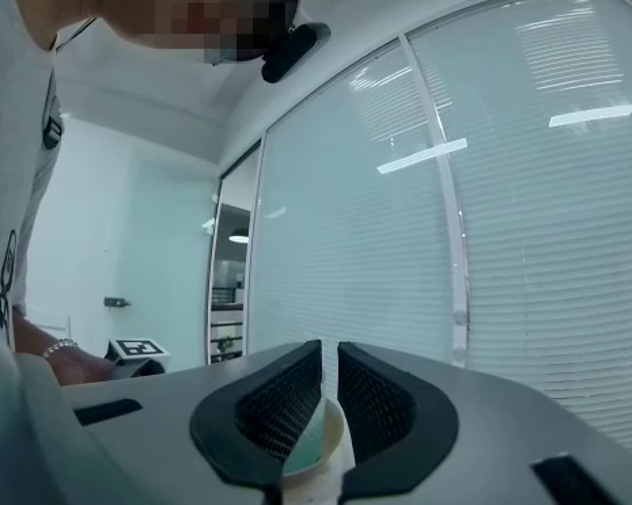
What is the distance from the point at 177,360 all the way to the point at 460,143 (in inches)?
92.03

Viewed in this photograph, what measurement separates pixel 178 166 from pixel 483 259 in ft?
7.750

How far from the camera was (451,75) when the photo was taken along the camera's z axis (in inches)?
19.55

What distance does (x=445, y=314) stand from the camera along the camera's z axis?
0.497 meters

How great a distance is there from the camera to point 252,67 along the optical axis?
5.597ft

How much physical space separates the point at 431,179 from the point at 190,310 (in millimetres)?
2004

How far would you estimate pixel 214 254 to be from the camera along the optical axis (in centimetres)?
189.4

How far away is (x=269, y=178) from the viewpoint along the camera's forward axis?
4.007 ft

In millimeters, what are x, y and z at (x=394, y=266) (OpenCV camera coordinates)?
(249, 47, 622)

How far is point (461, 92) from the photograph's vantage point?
18.90 inches

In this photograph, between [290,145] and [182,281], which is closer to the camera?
[290,145]

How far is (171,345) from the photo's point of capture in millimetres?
1512

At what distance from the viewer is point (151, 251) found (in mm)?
1507

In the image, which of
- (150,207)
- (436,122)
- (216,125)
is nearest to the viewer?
(436,122)

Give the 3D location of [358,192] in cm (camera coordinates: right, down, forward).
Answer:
(16.1, -23.1, 75.1)

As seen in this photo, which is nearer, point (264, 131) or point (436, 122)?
point (436, 122)

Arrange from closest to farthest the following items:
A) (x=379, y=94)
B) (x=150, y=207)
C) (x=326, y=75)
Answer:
(x=379, y=94)
(x=326, y=75)
(x=150, y=207)

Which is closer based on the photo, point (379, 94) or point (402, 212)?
point (402, 212)

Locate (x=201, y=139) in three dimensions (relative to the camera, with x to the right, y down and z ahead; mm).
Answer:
(-1262, -1218, 1893)

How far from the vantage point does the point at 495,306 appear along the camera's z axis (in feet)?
1.328

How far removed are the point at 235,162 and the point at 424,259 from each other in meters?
1.781

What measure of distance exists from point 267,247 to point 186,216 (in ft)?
3.831

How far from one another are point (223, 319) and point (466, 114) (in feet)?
8.450
